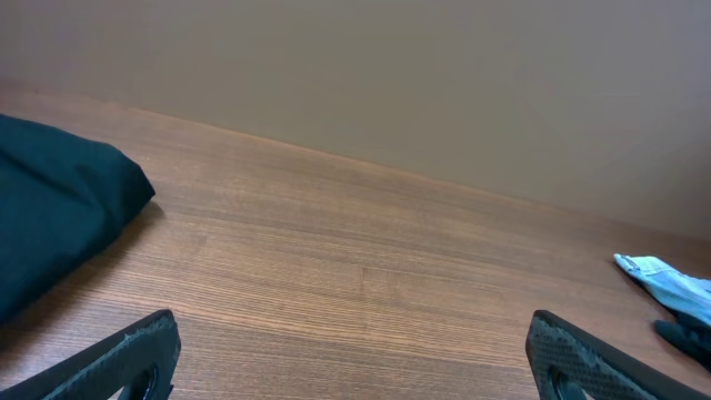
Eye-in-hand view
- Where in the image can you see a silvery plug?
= No silvery plug visible
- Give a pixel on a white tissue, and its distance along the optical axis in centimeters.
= Not in the image
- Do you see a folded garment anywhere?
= Yes
